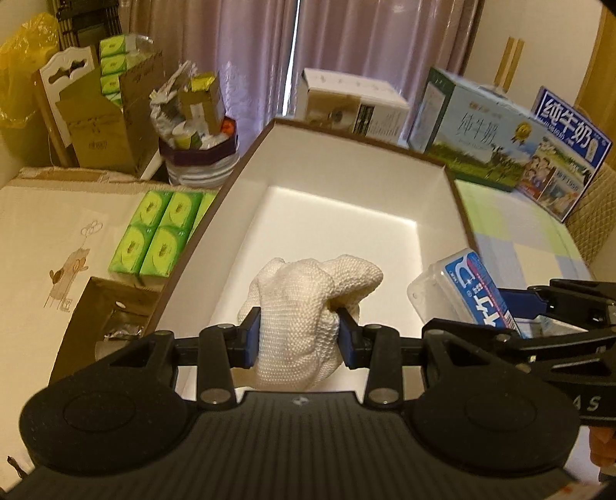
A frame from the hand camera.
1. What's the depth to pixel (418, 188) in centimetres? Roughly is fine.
36
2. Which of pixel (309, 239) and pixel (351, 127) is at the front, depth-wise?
pixel (309, 239)
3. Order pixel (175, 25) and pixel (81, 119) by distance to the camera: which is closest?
pixel (81, 119)
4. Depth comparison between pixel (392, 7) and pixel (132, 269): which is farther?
pixel (392, 7)
